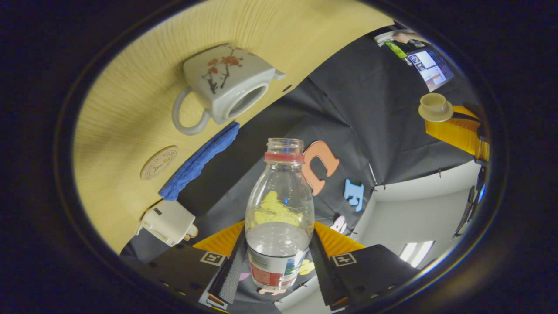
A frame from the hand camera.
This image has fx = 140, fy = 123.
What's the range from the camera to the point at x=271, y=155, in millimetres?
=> About 103 millimetres from the camera.
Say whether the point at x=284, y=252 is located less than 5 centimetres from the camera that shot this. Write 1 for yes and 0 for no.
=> 0
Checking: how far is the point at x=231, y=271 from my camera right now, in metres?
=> 0.062 metres or so.
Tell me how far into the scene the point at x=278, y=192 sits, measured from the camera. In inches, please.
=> Around 4.0 inches.
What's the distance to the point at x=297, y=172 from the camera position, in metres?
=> Maybe 0.108 metres.
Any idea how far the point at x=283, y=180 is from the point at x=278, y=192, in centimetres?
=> About 1.0 centimetres.
